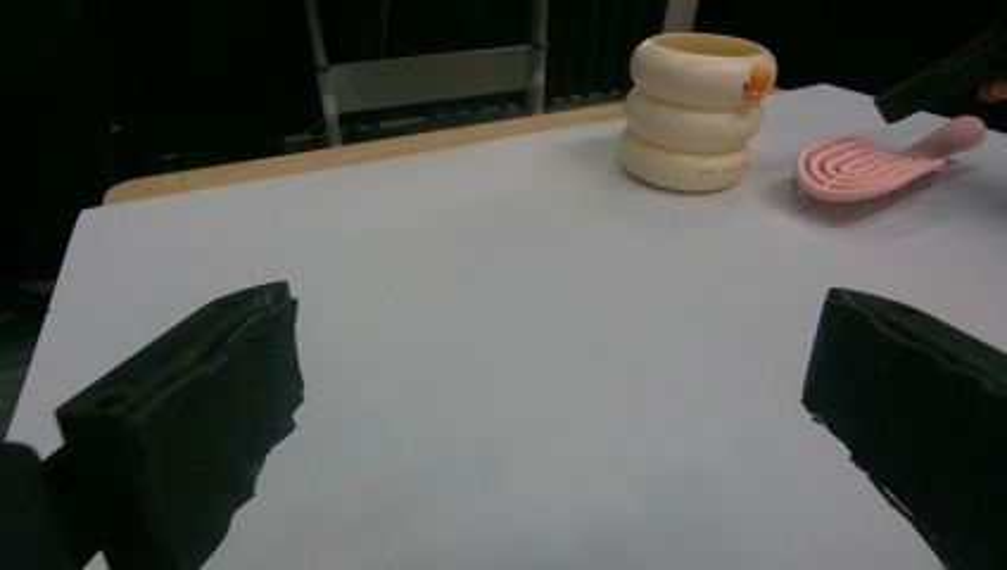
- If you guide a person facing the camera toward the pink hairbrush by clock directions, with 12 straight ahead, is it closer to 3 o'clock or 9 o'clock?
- 9 o'clock
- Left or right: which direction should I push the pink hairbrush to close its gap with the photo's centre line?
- left
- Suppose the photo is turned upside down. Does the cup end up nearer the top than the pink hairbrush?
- no
